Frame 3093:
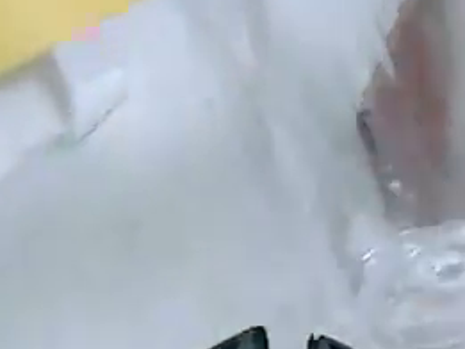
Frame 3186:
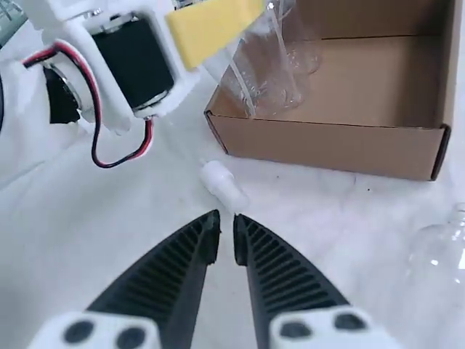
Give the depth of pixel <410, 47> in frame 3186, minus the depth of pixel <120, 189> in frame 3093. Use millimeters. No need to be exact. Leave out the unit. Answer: -64
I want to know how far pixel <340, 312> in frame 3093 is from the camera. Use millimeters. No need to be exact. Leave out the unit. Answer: 263
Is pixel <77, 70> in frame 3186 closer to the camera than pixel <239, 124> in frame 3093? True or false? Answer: True
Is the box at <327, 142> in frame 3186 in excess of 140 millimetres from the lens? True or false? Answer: True
